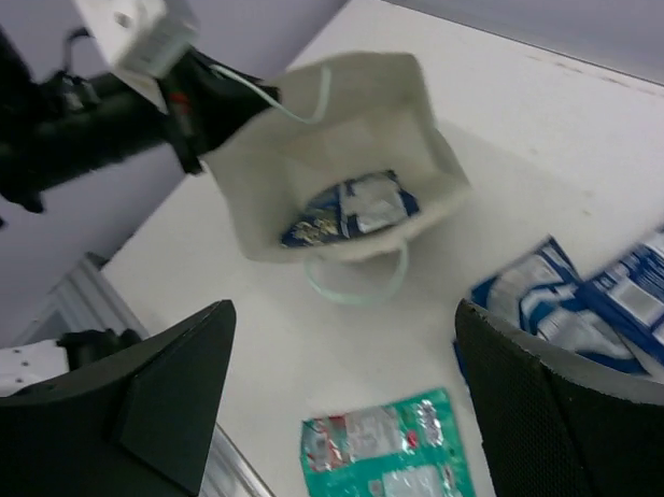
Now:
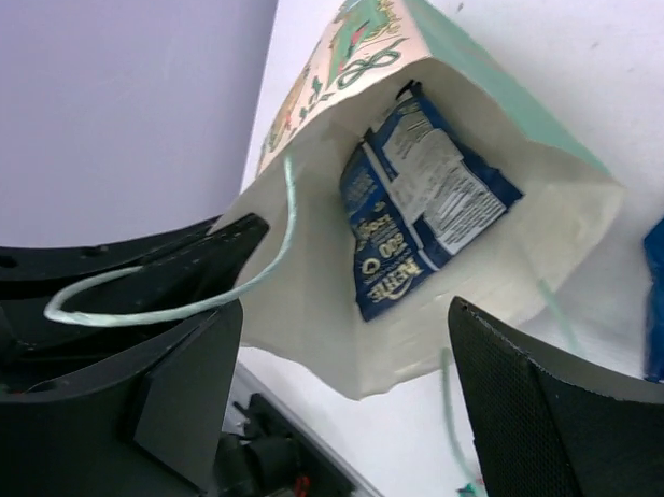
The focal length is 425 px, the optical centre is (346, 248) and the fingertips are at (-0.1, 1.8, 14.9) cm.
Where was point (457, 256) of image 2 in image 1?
[366, 235]
